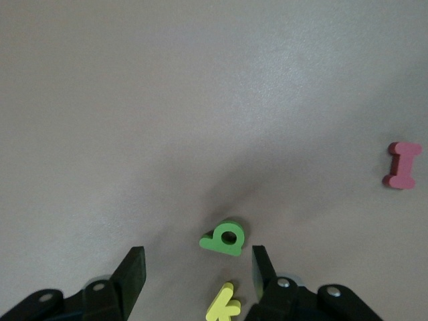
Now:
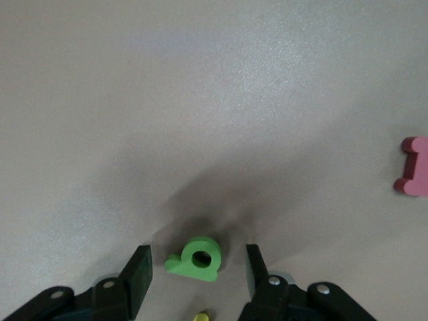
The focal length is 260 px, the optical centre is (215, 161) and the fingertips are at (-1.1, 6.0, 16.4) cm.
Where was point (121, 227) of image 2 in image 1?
[165, 213]
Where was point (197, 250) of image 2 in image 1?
[225, 230]
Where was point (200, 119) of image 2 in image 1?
[228, 128]
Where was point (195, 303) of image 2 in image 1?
[223, 274]
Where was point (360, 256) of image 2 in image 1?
[356, 238]
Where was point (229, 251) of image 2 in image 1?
[250, 232]
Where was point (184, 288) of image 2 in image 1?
[215, 261]
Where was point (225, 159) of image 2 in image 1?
[248, 160]
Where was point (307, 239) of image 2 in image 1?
[313, 223]
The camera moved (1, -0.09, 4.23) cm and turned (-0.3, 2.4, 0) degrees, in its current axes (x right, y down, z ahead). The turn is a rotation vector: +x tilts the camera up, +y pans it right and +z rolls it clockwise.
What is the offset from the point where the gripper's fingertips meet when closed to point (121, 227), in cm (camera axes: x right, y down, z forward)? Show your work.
Match in image 1: (165, 213)
Lens distortion: small
Without the rotation = (165, 213) rotated by (0.3, -2.4, 0) degrees = (154, 212)
Shift in x = 154 − 121 = 33 px
Pixels from centre = 154 − 215 = -61 px
Depth = (focal length × move right − pixels from centre × move ahead) / shift = (260 × 1 − (-61) × 4.23) / 33 = (260 − (-258.03)) / 33 = 518.03 / 33 = 15.7 cm
Right of the camera = (x − centre x) × depth / focal length = (121 − 215) × 15.7 / 260 = -5.7 cm
Down from the camera = (y − centre y) × depth / focal length = (227 − 161) × 15.7 / 260 = 4.0 cm
From the fingertips = (right, down, depth) − fingertips = (-5.7, 4.0, 15.7) − (-1.1, 6.0, 16.4) = (-4.6, -2.0, -0.7) cm
Between the fingers? no
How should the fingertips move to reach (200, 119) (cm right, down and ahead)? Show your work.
Match in image 1: (228, 128)
Lens distortion: small
Without the rotation = (228, 128) rotated by (0.3, -2.4, 0) degrees = (217, 127)
Shift in x = 217 − 200 = 17 px
Pixels from centre = 217 − 215 = 2 px
Depth = (focal length × move right − pixels from centre × move ahead) / shift = (260 × 1 − 2 × 4.23) / 17 = (260 − 8.46) / 17 = 251.54 / 17 = 14.8 cm
Right of the camera = (x − centre x) × depth / focal length = (200 − 215) × 14.8 / 260 = -0.9 cm
Down from the camera = (y − centre y) × depth / focal length = (119 − 161) × 14.8 / 260 = -2.4 cm
From the fingertips = (right, down, depth) − fingertips = (-0.9, -2.4, 14.8) − (-1.1, 6.0, 16.4) = (0.2, -8.4, -1.6) cm
Between the fingers? no
